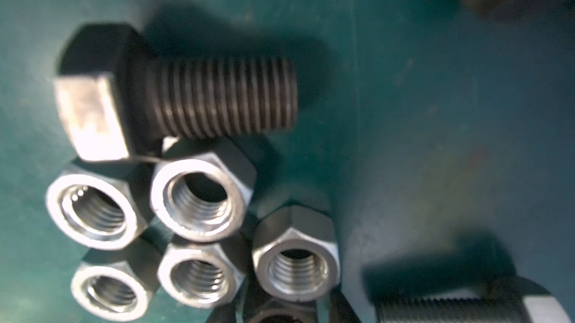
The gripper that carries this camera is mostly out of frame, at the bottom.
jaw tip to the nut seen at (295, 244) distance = 0.04 m
